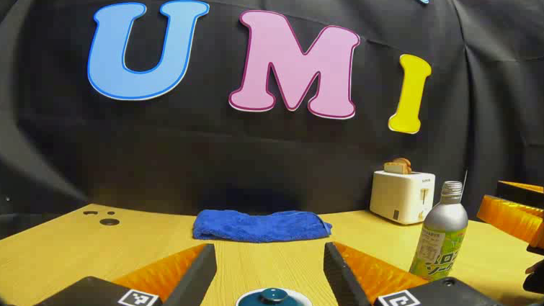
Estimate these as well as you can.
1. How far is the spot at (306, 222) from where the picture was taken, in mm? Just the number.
614
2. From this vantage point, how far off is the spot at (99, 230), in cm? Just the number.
43.5
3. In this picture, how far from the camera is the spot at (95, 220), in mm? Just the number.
487
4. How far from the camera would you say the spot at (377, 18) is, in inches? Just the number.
27.5
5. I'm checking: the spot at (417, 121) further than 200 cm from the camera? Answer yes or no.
no
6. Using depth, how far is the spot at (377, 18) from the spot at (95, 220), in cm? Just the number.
124.1
